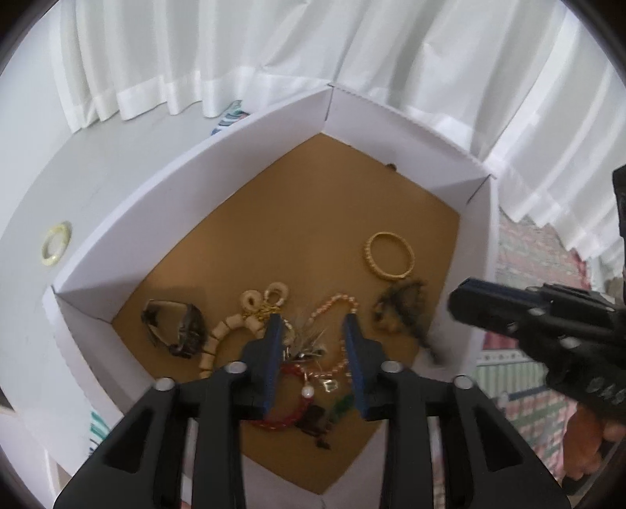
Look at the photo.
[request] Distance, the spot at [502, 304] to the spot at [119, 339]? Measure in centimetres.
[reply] Approximately 31.6cm.
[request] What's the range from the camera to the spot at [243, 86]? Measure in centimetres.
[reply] 39.9cm or so.
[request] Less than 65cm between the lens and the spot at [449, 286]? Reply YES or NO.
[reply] YES
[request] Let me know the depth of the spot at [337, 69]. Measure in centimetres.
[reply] Looks like 32.6cm.
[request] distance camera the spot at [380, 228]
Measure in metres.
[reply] Roughly 0.309m.
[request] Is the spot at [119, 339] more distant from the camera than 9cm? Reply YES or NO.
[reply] YES
